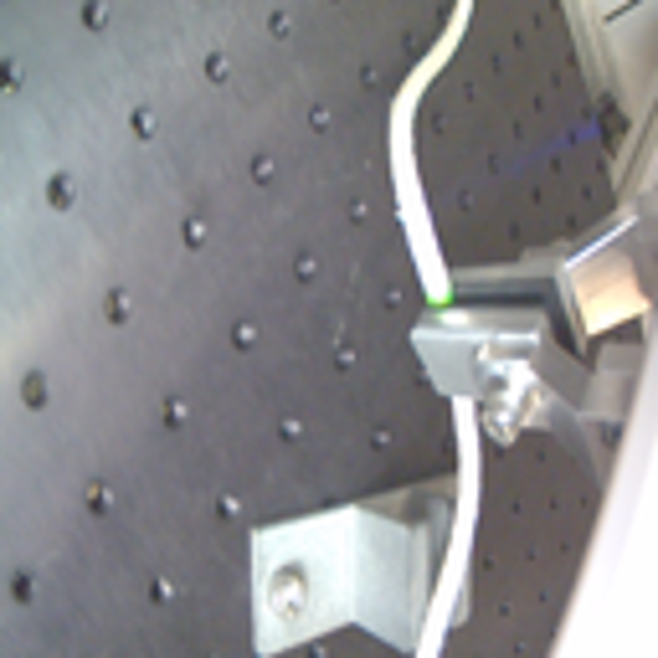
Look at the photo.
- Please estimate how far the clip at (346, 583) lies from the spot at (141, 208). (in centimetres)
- 10.4 cm
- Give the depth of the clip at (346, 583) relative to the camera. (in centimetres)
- 16.3 cm
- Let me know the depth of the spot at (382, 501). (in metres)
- 0.168 m
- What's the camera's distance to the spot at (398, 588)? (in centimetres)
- 14.8 cm
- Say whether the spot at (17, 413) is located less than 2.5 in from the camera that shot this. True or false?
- False
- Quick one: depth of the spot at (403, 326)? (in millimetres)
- 179 mm
